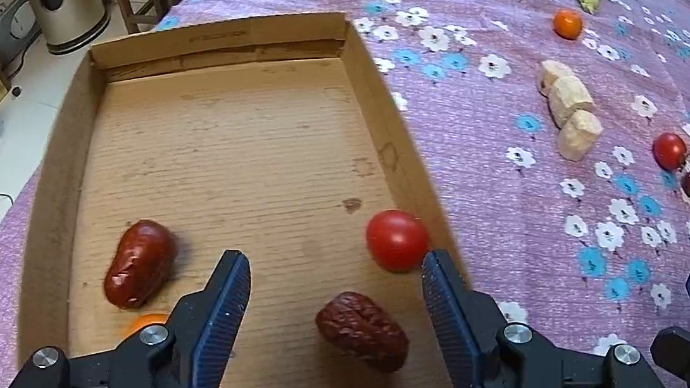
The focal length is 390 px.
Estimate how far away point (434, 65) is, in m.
0.306
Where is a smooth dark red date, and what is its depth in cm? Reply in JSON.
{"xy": [145, 255], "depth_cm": 16.2}
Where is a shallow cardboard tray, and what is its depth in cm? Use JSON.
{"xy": [261, 138], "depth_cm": 24.5}
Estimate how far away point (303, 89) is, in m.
0.278
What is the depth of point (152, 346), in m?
0.070
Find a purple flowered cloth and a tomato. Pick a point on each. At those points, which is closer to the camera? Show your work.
Purple flowered cloth: at (588, 249), depth ~ 20.5 cm
Tomato: at (394, 235), depth ~ 18.3 cm
Compare the depths: 18.3 < 20.5
Closer to the camera: tomato
